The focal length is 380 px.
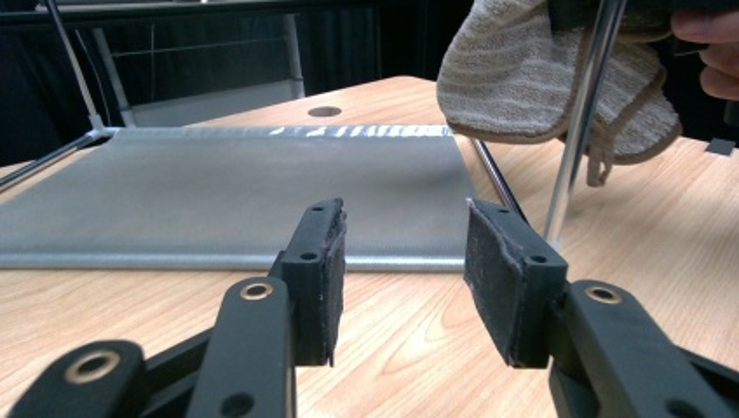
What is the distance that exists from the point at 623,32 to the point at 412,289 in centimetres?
20.6

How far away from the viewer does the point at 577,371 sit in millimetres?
65

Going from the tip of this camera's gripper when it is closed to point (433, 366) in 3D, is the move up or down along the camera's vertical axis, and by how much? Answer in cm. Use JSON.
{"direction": "down", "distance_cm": 7.3}

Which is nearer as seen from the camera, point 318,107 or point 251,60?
point 318,107

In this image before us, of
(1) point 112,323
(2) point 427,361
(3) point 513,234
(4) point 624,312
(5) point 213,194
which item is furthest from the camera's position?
(5) point 213,194

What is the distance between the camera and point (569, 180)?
0.747ft

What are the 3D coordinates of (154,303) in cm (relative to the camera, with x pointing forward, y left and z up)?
(23.3, 13.4, -5.8)

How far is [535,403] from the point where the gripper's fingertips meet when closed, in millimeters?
124

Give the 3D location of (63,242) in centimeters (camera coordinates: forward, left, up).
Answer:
(28.8, 23.5, -2.5)

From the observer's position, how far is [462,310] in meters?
0.23

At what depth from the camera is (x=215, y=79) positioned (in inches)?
69.32

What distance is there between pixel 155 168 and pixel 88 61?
138.3 cm

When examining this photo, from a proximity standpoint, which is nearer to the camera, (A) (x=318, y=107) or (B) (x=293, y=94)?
(A) (x=318, y=107)

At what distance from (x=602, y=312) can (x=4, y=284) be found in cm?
34.0

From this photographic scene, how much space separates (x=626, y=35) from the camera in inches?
9.12

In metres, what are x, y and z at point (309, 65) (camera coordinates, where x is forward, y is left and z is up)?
(2.104, 0.339, 0.806)

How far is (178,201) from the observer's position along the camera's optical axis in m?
0.34

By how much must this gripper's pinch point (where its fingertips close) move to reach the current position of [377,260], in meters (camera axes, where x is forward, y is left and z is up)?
(0.150, 0.005, -0.028)

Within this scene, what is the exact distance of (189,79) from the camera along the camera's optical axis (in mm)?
1700

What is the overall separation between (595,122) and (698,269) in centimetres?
11.9

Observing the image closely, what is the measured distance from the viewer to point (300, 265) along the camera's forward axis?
73 millimetres

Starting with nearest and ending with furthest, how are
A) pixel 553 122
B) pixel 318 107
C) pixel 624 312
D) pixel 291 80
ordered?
pixel 624 312
pixel 553 122
pixel 318 107
pixel 291 80

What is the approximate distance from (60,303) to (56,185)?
19.6 cm

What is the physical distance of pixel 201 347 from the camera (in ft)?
0.21

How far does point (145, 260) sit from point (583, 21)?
0.33 metres

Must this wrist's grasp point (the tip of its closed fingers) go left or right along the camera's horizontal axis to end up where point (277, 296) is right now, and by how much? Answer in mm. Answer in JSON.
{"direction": "left", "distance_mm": 26}
